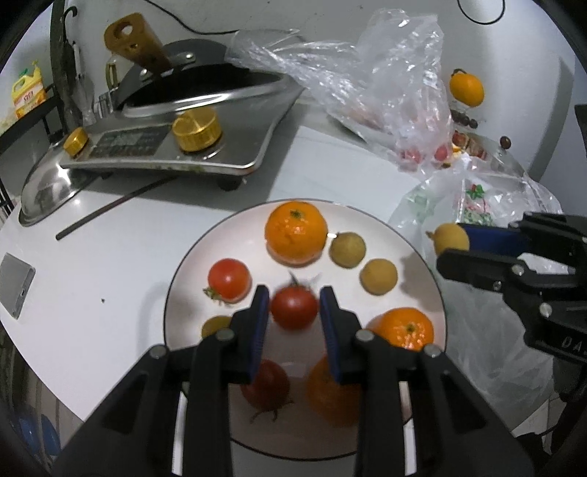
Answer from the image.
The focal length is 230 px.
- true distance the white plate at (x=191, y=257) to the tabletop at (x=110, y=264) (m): 0.11
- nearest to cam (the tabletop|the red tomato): red tomato
